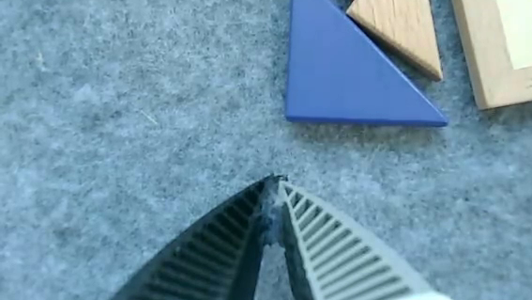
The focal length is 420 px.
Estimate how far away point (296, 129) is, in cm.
13.0
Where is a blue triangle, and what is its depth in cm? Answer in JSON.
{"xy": [342, 82], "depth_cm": 12.0}
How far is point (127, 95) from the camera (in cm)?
13.6
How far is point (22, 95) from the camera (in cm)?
14.0
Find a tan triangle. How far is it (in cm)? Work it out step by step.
Pixel: (392, 8)
Edges: (348, 14), (429, 0)
Size in the image = √((429 - 348)² + (14 - 0)²) = 82 px
Real size ≈ 2.3 cm
Distance = focal length · real size / size in the image = 420 · 2.3 / 82 = 11.8 cm
